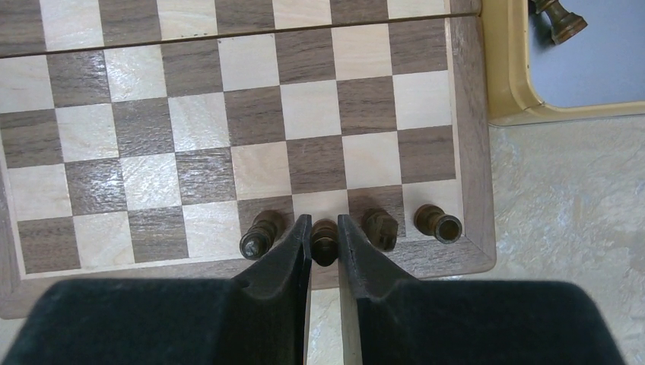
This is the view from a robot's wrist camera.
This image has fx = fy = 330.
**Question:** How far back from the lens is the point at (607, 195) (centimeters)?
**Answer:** I'd estimate 21.2 centimeters.

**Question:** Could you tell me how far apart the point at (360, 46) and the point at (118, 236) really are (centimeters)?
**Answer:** My estimate is 17.0 centimeters.

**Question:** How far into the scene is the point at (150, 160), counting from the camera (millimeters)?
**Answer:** Depth: 180 millimeters.

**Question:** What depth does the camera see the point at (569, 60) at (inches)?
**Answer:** 7.9 inches or so.

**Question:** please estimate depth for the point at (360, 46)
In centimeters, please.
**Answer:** Around 17.8 centimeters.

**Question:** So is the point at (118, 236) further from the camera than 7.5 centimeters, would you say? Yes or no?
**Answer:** yes

